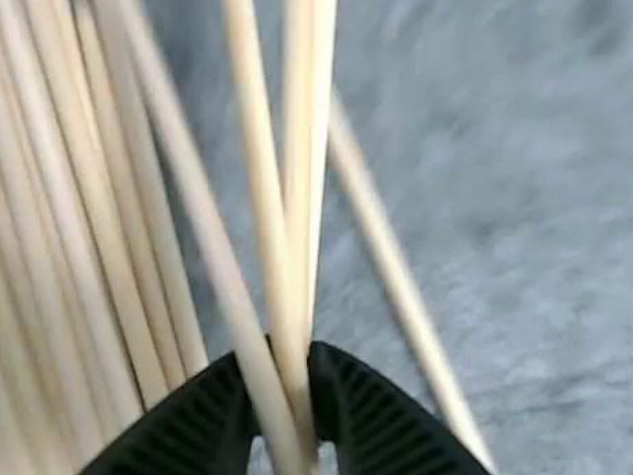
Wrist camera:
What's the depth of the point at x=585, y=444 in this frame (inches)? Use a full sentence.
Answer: Looking through the camera, the point at x=585, y=444 is about 6.5 in away.
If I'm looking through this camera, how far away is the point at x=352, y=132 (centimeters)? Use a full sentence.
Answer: From the lens, the point at x=352, y=132 is about 16.3 cm away.
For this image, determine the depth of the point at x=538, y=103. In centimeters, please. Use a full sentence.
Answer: Looking through the camera, the point at x=538, y=103 is about 16.8 cm away.
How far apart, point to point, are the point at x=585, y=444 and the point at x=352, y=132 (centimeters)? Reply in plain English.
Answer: Straight-line distance, the point at x=585, y=444 to the point at x=352, y=132: 10.4 cm.
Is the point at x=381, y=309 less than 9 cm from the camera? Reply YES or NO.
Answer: NO
